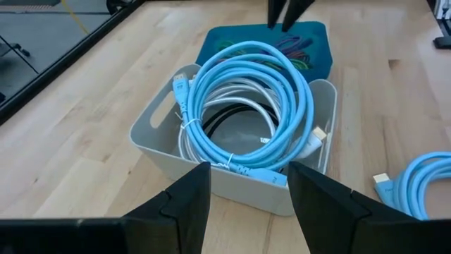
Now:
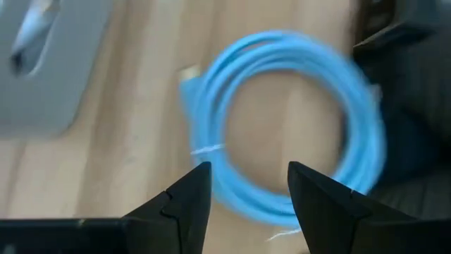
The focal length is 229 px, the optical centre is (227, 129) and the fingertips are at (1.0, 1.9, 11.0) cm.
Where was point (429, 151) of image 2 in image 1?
out of view
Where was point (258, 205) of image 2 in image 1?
out of view
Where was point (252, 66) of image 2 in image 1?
[432, 174]
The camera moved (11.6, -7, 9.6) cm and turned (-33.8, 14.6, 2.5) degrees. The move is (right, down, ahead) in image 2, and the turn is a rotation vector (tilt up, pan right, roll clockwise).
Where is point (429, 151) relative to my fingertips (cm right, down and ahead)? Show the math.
Same point in image 1: out of view, so can't triangulate
Depth by eye ≈ 16.5 cm
Right of the camera ≈ 14.8 cm
Down from the camera ≈ 1.6 cm
Offset = (right, down, depth) - fingertips = (14.8, 1.6, 16.5) - (1.0, 1.9, 11.0) = (13.8, -0.3, 5.5) cm
If I closed now, would that point be between the fingertips? no
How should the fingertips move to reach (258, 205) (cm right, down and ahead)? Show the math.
Same point in image 1: out of view, so can't triangulate
Depth by eye ≈ 14.9 cm
Right of the camera = (x - centre x) · depth / focal length = (258 - 227) · 14.9 / 229 = 2.0 cm
Down from the camera = (y - centre y) · depth / focal length = (205 - 129) · 14.9 / 229 = 4.9 cm
Offset = (right, down, depth) - fingertips = (2.0, 4.9, 14.9) - (1.0, 1.9, 11.0) = (1.0, 3.0, 3.9) cm
If I closed now, would that point be between the fingertips? no
